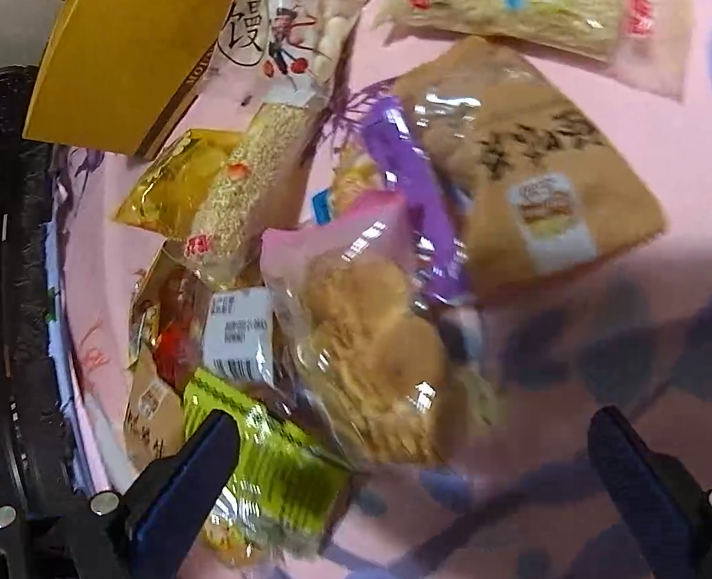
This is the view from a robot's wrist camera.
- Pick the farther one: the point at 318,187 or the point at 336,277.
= point at 318,187
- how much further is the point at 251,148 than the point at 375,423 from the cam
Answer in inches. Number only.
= 2
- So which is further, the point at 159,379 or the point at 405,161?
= point at 159,379
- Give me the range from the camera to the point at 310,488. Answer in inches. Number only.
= 6
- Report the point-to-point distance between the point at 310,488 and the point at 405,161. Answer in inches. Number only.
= 5
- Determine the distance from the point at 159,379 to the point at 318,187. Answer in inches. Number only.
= 5
